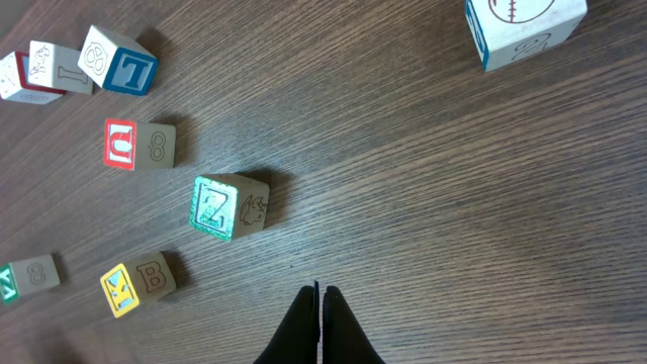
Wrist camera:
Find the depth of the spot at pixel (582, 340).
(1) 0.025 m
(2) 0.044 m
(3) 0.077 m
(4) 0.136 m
(4) 0.136 m
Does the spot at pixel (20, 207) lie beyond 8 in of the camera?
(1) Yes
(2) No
(1) Yes
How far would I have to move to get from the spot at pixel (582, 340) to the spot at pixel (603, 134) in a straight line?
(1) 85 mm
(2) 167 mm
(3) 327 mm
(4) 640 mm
(1) 85 mm
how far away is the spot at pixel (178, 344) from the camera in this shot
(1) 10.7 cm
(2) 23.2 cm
(2) 23.2 cm
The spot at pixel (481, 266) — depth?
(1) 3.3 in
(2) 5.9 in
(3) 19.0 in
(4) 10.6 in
(2) 5.9 in
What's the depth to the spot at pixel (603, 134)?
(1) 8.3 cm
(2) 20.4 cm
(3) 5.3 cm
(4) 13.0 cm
(4) 13.0 cm
